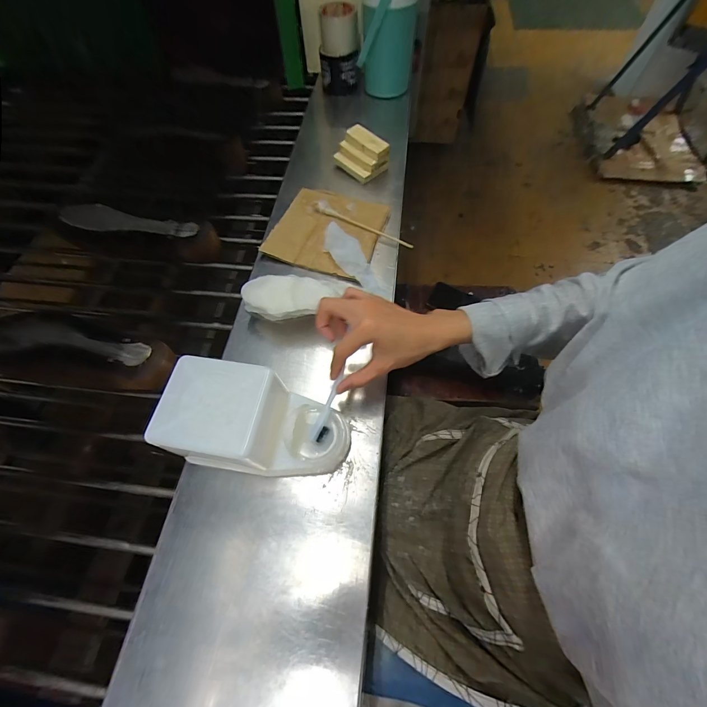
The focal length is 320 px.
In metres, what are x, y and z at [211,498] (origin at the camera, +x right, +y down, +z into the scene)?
(-0.164, 0.168, 0.373)

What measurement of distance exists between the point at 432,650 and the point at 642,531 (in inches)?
13.75

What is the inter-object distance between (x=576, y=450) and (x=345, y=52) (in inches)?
36.20

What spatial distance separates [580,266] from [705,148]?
1.118 m

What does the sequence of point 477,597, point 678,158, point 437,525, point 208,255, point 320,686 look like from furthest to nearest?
point 678,158
point 208,255
point 437,525
point 477,597
point 320,686

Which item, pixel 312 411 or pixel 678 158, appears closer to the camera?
pixel 312 411

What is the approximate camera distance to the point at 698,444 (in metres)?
0.175

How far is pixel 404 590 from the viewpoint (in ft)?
1.467

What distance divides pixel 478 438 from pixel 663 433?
0.850 ft

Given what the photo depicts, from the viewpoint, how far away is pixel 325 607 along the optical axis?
0.327 meters

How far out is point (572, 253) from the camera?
158.2 centimetres

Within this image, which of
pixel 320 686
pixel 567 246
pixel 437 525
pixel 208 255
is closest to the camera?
pixel 320 686

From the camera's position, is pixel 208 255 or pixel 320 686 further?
pixel 208 255

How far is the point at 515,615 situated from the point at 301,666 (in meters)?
0.212

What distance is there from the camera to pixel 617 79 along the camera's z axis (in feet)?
6.144

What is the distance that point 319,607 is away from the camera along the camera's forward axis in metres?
0.328

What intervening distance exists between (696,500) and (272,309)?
0.414 metres

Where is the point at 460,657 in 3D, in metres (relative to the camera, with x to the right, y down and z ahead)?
(0.124, 0.354, 0.376)

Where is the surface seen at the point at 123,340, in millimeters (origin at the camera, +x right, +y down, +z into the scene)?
(-332, -18, 467)

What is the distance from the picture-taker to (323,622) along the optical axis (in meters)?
0.322

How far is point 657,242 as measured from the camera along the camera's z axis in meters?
1.616

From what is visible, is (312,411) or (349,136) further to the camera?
(349,136)

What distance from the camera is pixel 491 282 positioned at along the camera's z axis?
153.6 cm
